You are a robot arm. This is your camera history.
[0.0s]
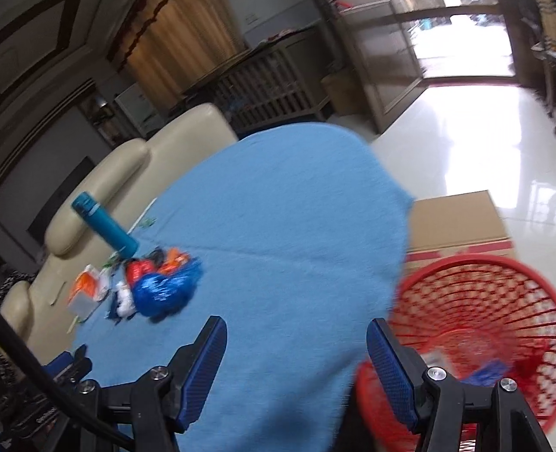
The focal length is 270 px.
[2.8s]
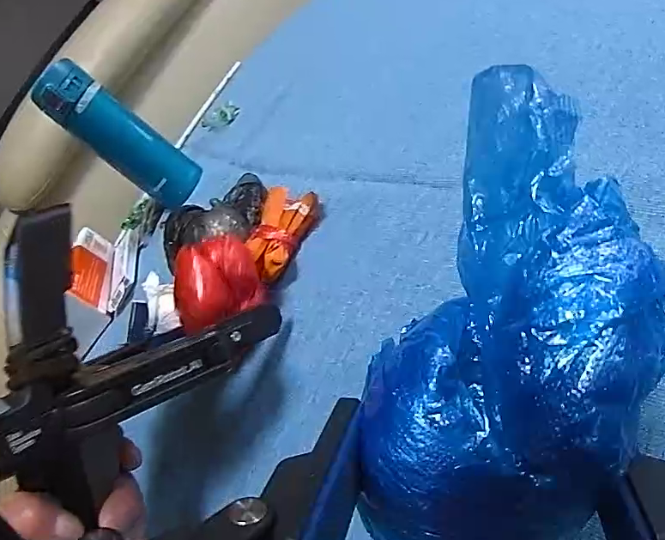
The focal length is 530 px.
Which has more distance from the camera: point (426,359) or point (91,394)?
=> point (91,394)
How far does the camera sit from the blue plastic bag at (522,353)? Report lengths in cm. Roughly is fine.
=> 8
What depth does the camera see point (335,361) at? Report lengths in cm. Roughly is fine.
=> 27
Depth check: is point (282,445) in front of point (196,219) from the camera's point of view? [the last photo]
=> yes
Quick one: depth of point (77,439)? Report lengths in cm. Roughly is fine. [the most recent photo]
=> 20
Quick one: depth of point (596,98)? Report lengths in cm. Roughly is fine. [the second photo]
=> 24
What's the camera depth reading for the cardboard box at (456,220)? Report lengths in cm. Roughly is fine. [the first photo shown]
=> 42
